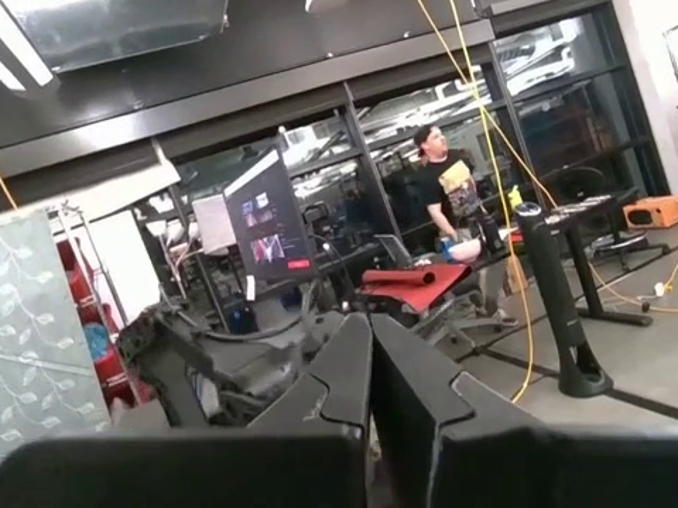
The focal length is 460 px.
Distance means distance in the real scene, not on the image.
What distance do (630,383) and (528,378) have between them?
0.530 meters

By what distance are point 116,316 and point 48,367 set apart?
1.577 ft

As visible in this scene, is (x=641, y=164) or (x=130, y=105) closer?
(x=130, y=105)

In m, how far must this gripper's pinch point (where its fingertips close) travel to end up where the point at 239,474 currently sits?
0.077

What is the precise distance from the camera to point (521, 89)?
4.292 m

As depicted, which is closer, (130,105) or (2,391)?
(2,391)

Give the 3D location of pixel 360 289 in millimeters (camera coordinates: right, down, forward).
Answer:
(143, 234, 3000)

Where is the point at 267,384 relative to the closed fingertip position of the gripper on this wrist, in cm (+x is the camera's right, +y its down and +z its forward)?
(-7.9, 11.1, 34.2)

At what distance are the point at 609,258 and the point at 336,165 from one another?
2580 millimetres

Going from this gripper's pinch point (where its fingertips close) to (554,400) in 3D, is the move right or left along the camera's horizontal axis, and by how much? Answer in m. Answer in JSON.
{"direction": "right", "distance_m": 1.128}

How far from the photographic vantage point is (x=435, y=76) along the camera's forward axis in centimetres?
404.8

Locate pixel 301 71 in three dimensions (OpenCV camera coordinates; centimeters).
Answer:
(-30.0, -147.0, 366.5)

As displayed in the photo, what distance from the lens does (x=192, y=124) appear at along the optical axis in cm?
341.3

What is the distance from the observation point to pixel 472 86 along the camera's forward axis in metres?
4.177

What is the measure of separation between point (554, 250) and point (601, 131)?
2.904 meters

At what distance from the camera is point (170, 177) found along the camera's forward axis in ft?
11.183

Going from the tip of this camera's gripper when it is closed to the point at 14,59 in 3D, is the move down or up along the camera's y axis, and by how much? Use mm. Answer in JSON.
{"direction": "up", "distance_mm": 821}

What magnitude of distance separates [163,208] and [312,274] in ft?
8.914

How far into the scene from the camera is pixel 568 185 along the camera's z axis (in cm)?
384.5

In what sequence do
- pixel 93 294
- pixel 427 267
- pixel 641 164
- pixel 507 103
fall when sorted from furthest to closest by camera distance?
pixel 641 164 → pixel 507 103 → pixel 427 267 → pixel 93 294

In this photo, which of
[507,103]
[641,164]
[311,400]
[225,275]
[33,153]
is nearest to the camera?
[311,400]

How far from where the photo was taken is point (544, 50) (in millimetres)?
4398

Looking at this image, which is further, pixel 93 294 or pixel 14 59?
pixel 93 294

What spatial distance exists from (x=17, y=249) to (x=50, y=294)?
0.232 meters

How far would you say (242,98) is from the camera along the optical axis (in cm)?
350.8

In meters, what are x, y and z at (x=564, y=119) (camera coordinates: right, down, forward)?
(2.169, -1.299, 4.415)

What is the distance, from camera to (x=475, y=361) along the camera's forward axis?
10.416ft
